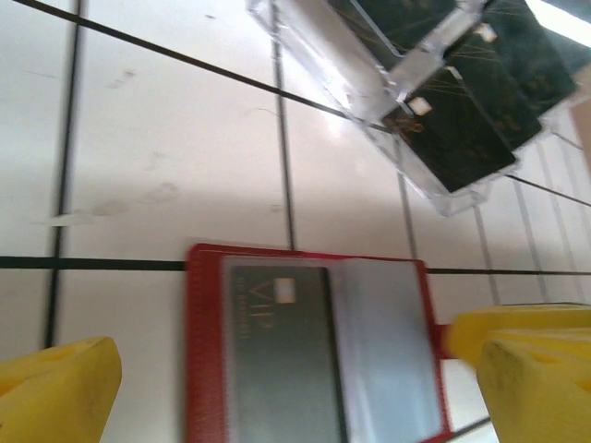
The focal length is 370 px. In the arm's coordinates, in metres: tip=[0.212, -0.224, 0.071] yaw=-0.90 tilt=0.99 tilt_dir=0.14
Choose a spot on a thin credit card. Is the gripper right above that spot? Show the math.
Thin credit card: at (283, 378)
Spot straight below the gripper: (203, 355)
Error right in the picture ≈ 0.037 m
Error up in the picture ≈ -0.009 m
Picture right, in the arm's axes = (cos(yaw), sin(yaw)) = (cos(-0.90), sin(-0.90)) = (0.622, -0.783)
Picture up, in the arm's axes = (-sin(yaw), cos(yaw)) = (0.783, 0.622)
Move = error right · picture right + error up · picture up = 0.037 · (0.622, -0.783) + (-0.009) · (0.783, 0.622) = (0.016, -0.035) m
New position = tip + move = (0.212, -0.224) + (0.016, -0.035) = (0.228, -0.259) m
Length of the move = √(0.016² + (-0.035)²) = 0.038 m
Lined up (within 0.02 m)? 0.038 ≥ 0.02, so no
